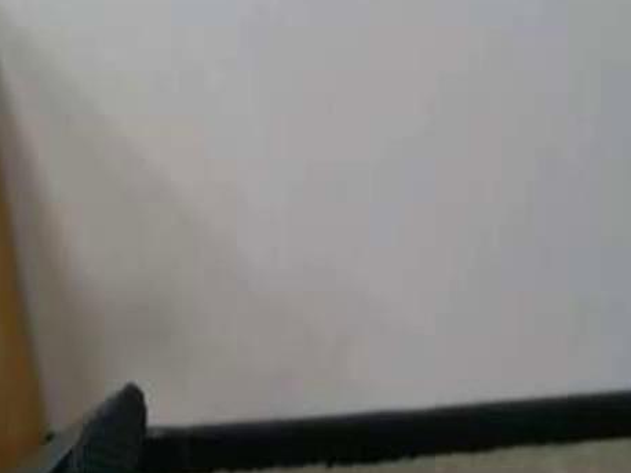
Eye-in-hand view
Could you tell me how far apart the point at (619, 128) and the point at (197, 375) really are?
A) 246 mm
B) 509 mm
C) 354 mm
=> B
Estimate how far from the lens the point at (504, 335) is.
A) 533 mm
B) 767 mm
=> B
Say how far the point at (496, 90) is from the point at (343, 270).
A) 218 mm
B) 124 mm
C) 382 mm
=> A
Quick sanity check: the point at (197, 375) more than 1600 mm out from the camera?
A) Yes
B) No
=> B
Let me know the depth of the point at (407, 21).
A) 666 mm
B) 1141 mm
=> A
How far does the point at (343, 270) lie from the point of view of this shot?
A) 745 mm
B) 1351 mm
=> A
How far is it from the point at (504, 335) over to the point at (407, 21)?
A) 536 mm
B) 296 mm
C) 163 mm
D) 90 mm
=> B
distance camera the point at (619, 128)
A) 694 mm
B) 325 mm
C) 1481 mm
D) 152 mm
=> A
